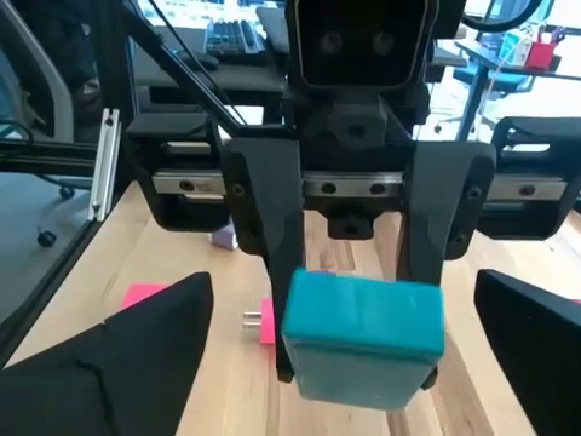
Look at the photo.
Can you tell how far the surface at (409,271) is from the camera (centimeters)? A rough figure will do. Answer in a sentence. The surface at (409,271) is at a depth of 12 centimeters.
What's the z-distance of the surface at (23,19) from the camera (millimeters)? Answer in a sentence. From the lens, the surface at (23,19) is about 1251 millimeters away.
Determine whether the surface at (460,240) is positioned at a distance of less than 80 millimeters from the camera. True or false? false
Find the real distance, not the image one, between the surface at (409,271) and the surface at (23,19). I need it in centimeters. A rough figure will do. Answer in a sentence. The direct distance between the surface at (409,271) and the surface at (23,19) works out to 155 centimeters.
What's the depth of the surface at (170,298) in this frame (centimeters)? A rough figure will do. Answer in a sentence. Measured from the camera, the surface at (170,298) is 9 centimeters away.
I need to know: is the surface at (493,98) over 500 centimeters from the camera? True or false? false
